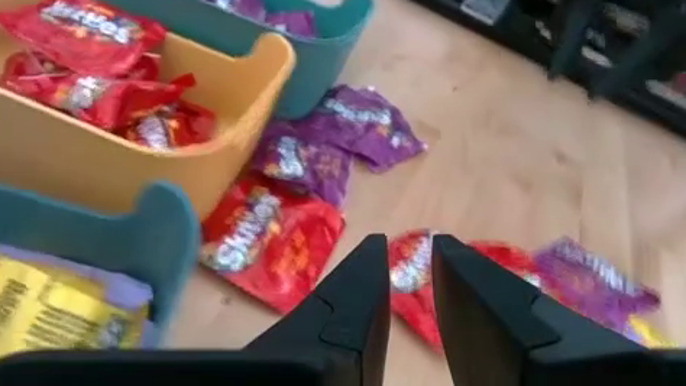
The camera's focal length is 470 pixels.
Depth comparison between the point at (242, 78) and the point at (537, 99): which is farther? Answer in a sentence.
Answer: My answer is the point at (537, 99).
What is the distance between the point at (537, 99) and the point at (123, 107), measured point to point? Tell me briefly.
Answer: Close to 45.4 cm.
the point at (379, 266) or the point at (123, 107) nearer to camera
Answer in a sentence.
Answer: The closer one is the point at (379, 266).
